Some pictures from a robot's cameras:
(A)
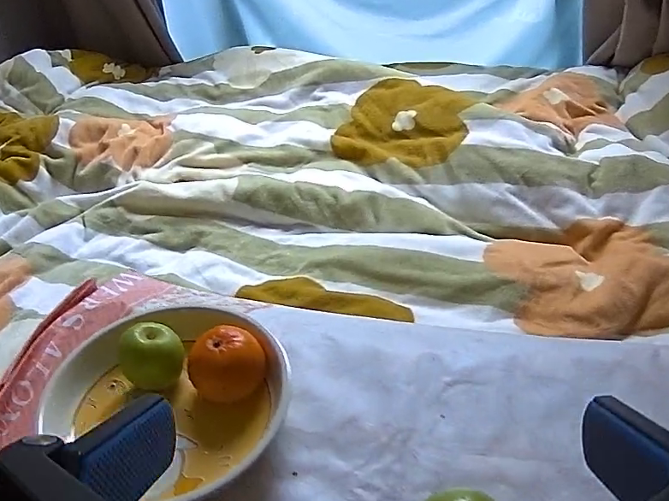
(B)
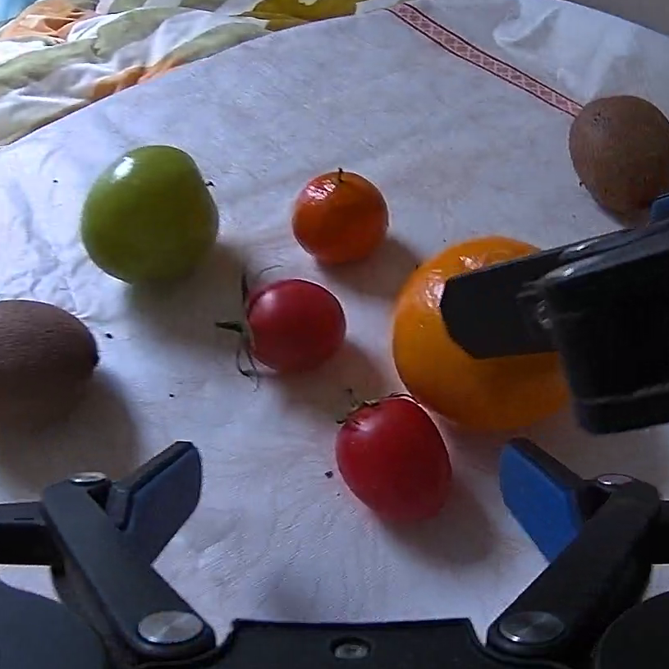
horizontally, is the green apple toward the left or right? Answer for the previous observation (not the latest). Left
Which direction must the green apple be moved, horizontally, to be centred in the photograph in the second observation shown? Right
